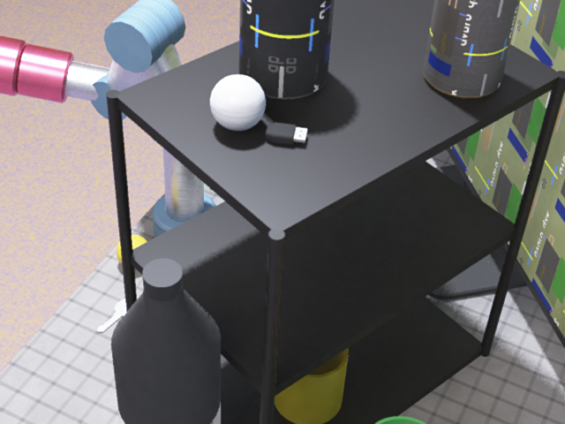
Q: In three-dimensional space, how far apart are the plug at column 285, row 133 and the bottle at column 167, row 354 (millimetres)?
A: Around 192 mm
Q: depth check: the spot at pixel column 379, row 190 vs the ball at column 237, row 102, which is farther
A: The spot at pixel column 379, row 190
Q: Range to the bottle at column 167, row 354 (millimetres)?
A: Around 771 mm
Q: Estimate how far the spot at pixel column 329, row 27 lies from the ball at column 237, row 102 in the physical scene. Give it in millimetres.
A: Around 102 mm
